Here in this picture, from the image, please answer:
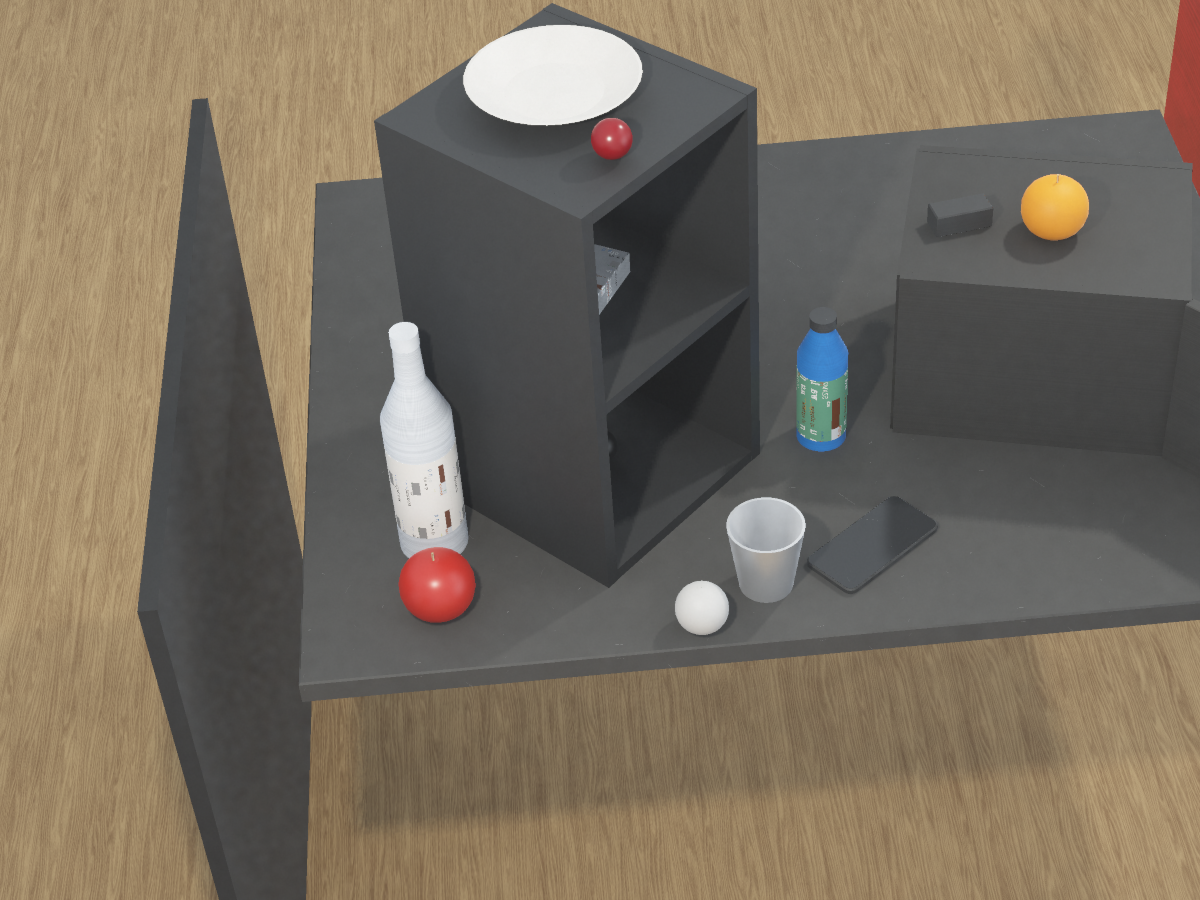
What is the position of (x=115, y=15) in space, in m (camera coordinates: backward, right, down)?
(-4.935, -1.064, -0.954)

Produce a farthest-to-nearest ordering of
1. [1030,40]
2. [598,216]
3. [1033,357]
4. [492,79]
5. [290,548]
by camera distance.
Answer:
[1030,40], [290,548], [1033,357], [492,79], [598,216]

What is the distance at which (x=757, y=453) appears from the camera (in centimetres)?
256.1

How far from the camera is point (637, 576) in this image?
2.434 m

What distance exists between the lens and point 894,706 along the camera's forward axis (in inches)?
132.67

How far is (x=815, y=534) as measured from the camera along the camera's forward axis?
246.6 cm

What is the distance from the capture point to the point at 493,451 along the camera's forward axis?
2425 millimetres

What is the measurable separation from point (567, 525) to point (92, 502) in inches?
63.40

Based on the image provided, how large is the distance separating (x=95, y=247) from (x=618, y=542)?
216.8 cm

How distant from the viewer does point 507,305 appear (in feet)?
7.380

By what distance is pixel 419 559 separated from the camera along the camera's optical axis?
2.368 meters

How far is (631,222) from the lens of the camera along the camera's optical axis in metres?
2.460

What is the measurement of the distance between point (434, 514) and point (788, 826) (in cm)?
103.2

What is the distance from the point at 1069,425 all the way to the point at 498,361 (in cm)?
66.7

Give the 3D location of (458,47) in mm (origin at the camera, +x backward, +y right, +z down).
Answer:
(-4765, -300, -853)

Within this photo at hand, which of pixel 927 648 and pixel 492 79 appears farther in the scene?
pixel 927 648

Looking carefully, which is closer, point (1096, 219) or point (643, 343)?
point (643, 343)

